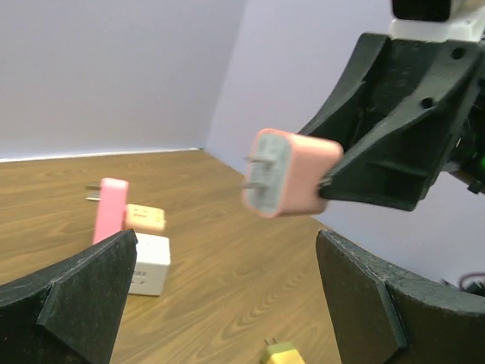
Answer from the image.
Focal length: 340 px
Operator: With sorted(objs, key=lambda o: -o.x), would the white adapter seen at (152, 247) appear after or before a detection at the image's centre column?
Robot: after
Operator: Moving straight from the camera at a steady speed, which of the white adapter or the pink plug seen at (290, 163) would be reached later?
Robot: the white adapter
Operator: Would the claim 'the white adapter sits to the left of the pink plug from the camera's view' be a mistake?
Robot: no
